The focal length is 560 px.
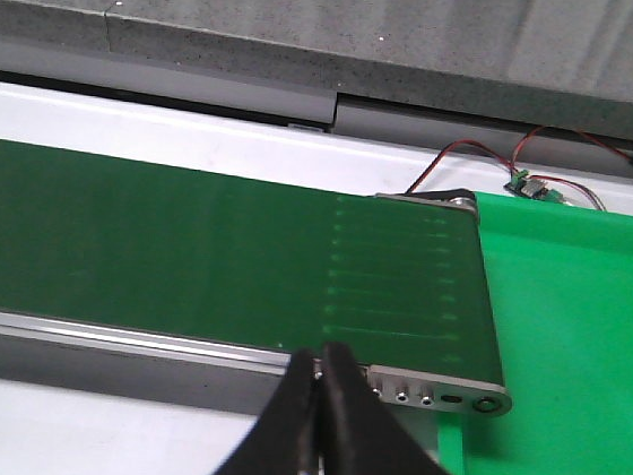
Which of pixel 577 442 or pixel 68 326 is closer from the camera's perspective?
pixel 68 326

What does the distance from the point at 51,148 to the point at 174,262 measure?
0.145 meters

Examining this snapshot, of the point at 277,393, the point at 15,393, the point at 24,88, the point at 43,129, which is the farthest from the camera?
the point at 24,88

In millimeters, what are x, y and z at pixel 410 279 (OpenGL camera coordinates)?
(61, -27, -358)

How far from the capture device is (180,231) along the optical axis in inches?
14.33

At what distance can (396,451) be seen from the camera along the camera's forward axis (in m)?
0.074

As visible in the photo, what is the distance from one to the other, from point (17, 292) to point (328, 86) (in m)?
0.337

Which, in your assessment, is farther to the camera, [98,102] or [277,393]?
[98,102]

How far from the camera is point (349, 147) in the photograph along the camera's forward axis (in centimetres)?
57.3

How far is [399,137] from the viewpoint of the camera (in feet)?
1.924

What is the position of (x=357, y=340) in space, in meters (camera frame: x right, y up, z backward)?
(0.024, -0.059, -0.319)

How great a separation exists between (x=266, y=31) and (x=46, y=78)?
24.0 cm

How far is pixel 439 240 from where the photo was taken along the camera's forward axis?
38.8 centimetres

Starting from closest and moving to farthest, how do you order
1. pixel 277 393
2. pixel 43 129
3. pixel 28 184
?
1. pixel 277 393
2. pixel 28 184
3. pixel 43 129

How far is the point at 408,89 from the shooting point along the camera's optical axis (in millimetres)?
531

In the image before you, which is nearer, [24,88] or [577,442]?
[577,442]

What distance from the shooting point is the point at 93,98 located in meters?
0.578

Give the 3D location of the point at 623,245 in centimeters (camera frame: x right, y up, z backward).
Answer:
(26.9, -0.7, -49.2)

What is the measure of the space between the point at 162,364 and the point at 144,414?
4.7 cm

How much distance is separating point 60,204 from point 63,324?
0.323 feet

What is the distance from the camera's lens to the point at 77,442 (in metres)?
0.325

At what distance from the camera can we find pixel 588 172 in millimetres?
591

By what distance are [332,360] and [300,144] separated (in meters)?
0.478
